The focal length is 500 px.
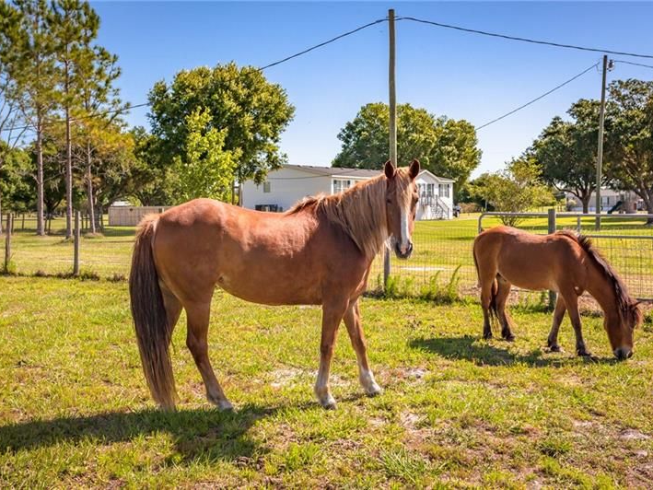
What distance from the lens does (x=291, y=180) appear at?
158 feet

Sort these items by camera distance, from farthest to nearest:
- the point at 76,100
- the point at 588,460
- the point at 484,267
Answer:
the point at 76,100 → the point at 484,267 → the point at 588,460

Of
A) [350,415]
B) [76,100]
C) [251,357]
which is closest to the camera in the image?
[350,415]

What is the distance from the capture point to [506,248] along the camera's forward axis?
666 centimetres

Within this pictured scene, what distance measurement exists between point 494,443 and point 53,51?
28143mm

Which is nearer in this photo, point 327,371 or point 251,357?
point 327,371

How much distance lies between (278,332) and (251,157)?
29.3 m

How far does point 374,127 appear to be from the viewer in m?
65.1

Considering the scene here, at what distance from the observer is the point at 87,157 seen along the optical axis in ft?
99.9

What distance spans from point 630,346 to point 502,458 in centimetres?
310

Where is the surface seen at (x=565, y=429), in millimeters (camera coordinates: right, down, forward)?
(1833, 1418, 3815)

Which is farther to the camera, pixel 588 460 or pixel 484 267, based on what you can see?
pixel 484 267

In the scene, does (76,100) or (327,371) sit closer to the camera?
(327,371)

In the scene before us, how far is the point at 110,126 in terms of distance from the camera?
2943 cm

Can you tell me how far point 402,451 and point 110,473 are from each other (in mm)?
1936

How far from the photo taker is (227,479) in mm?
3139

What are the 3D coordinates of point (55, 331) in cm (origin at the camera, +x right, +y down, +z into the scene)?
(-370, 118, 679)

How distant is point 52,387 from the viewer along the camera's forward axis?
4.73m

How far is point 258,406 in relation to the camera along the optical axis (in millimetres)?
4333

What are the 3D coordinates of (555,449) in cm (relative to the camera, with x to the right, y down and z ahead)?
(161, 144, 349)

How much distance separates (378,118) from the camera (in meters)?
64.2

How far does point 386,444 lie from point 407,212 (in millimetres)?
1852

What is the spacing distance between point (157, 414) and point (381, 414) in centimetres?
185
